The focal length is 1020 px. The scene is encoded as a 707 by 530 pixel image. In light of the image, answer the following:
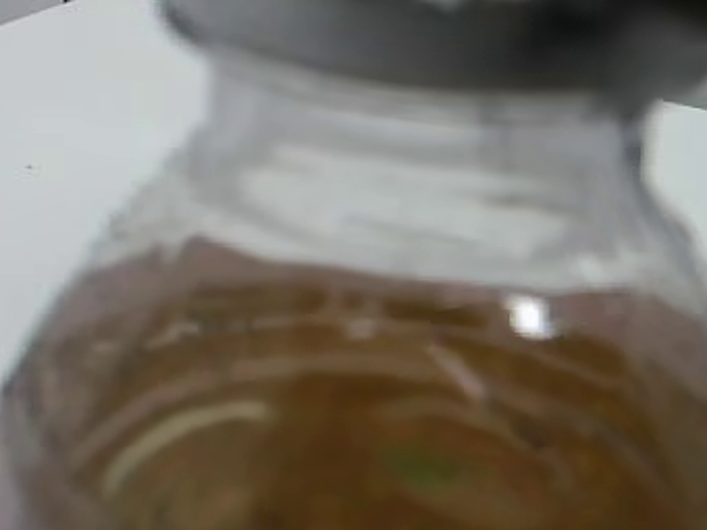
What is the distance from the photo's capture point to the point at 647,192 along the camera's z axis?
0.515 meters

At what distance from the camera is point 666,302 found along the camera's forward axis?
41.9 cm

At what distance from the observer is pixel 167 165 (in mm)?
508

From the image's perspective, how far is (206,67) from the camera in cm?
63.4

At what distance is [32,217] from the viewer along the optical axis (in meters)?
0.447

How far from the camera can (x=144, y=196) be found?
0.471 meters

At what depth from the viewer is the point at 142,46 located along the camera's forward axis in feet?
2.171

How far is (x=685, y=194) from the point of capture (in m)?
0.522
